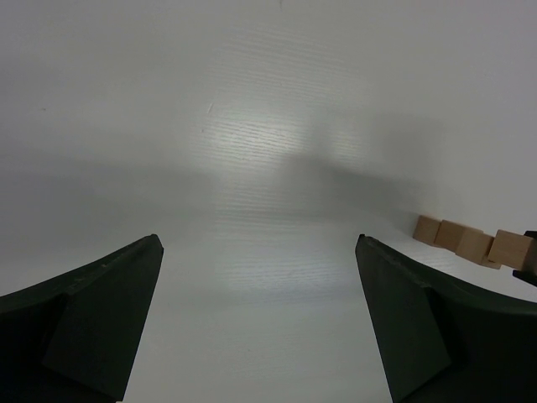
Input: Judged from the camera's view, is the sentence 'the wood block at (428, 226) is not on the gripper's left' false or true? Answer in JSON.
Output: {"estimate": "true"}
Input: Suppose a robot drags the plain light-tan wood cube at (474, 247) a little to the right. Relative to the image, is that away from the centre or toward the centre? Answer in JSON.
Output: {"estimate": "away from the centre"}
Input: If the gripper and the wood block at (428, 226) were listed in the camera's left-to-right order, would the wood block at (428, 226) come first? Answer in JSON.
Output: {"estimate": "no"}
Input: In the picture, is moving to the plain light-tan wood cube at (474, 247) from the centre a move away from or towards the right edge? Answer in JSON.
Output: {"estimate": "towards"}
